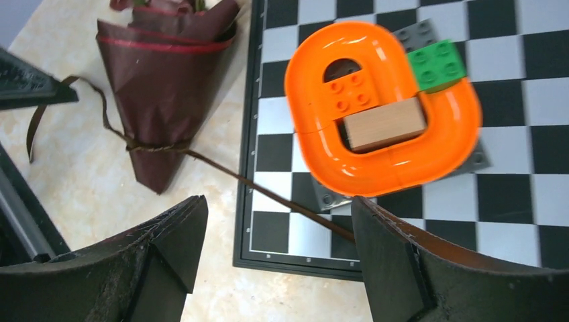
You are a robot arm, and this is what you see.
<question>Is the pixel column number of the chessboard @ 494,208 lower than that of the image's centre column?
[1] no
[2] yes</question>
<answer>[1] no</answer>
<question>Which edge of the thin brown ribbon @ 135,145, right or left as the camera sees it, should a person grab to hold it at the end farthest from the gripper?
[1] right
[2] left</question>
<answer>[2] left</answer>
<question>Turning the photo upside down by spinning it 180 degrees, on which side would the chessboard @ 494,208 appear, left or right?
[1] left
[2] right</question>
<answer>[1] left</answer>
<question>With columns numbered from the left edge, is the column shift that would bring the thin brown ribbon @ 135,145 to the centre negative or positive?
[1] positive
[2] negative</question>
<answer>[1] positive</answer>
